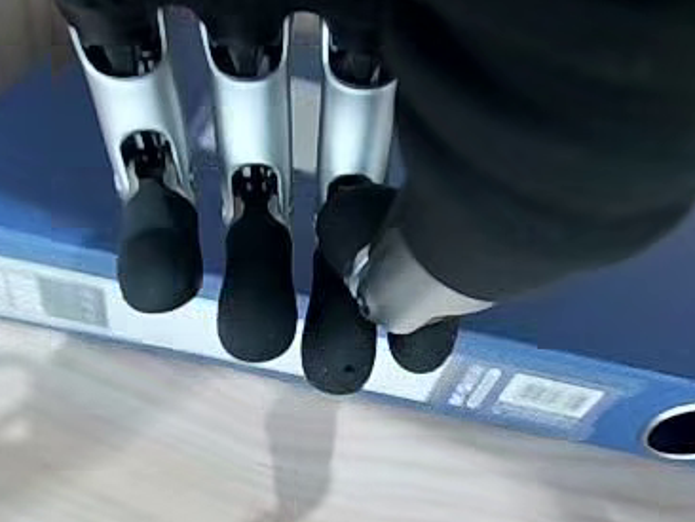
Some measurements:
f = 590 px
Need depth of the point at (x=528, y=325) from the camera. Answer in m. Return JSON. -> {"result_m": 0.17}
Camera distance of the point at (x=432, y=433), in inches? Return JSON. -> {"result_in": 7}
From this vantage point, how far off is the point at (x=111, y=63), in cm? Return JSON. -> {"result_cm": 11}
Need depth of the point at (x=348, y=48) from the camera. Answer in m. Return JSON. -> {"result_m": 0.11}
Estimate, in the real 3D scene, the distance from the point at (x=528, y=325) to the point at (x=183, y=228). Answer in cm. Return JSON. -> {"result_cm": 10}
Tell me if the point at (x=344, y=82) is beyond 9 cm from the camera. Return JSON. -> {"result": true}
